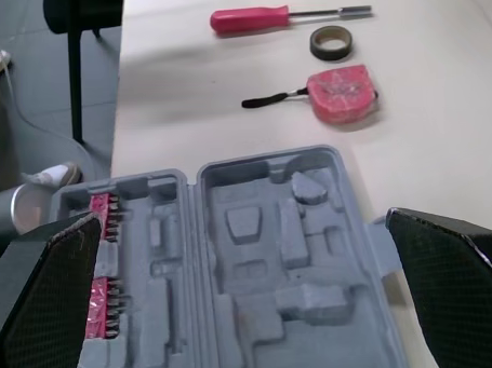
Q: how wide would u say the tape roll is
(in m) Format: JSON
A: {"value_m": 0.043}
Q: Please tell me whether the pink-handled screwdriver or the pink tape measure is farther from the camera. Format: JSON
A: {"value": "pink-handled screwdriver"}
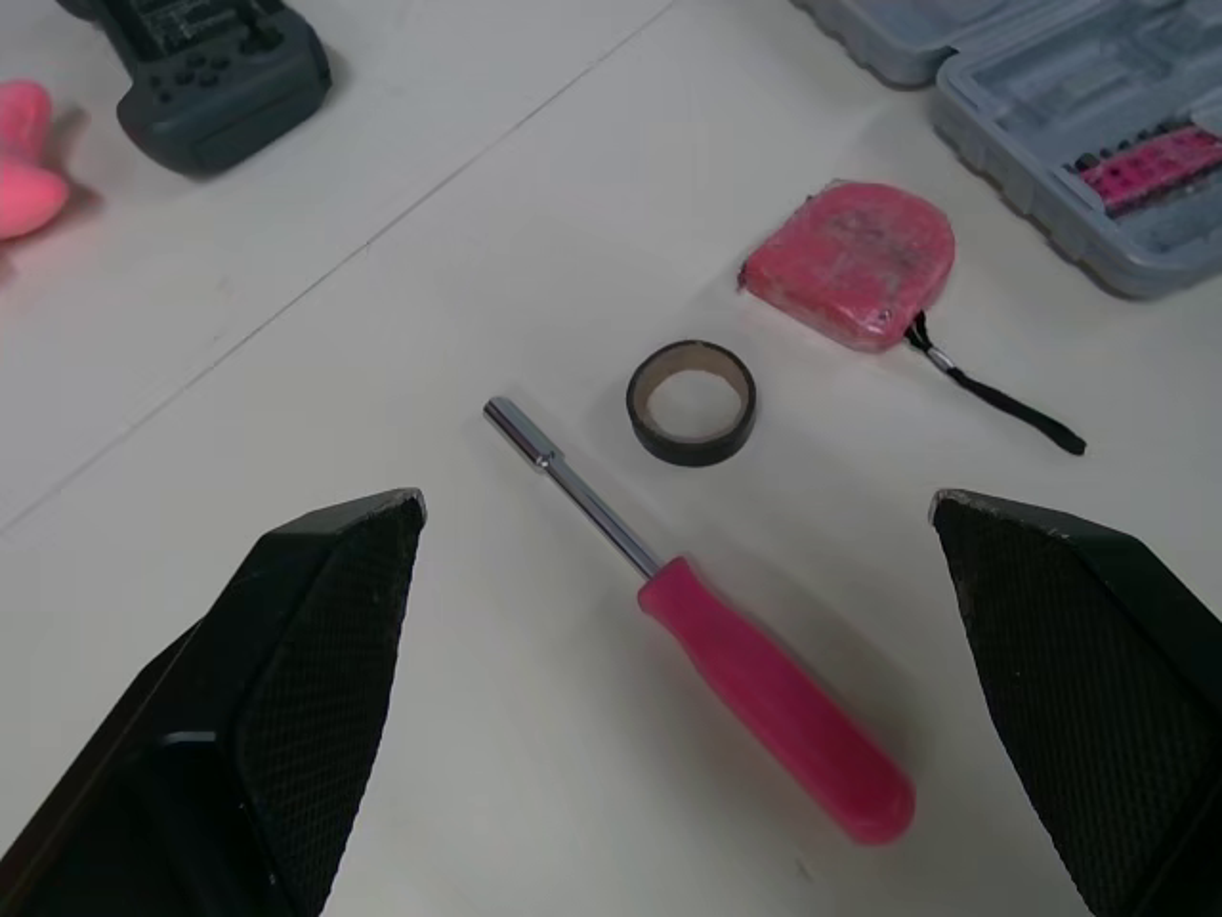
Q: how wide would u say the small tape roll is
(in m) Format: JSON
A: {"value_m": 0.041}
